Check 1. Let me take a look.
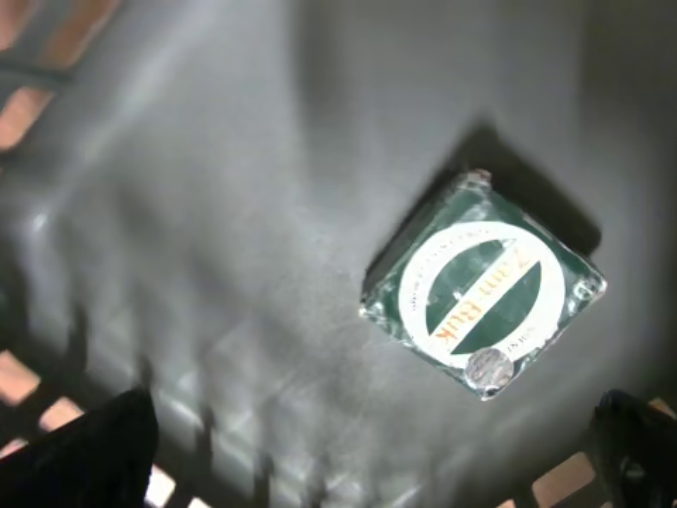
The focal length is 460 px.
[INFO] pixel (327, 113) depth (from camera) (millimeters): 166
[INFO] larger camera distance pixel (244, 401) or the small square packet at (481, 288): pixel (244, 401)
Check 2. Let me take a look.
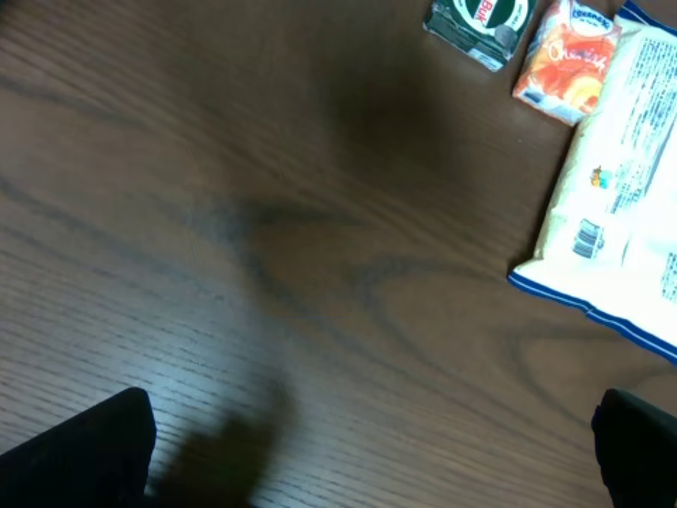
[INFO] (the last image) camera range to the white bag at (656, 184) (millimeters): 285
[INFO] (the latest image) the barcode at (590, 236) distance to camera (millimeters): 285
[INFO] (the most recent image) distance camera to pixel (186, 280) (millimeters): 269
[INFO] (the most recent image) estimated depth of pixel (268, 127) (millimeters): 283
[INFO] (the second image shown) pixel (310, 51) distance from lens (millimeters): 291
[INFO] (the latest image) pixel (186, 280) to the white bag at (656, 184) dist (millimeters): 302
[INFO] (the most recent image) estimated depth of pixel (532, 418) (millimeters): 304
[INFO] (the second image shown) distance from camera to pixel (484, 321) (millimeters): 301
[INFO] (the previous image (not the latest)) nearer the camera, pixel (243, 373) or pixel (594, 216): pixel (594, 216)
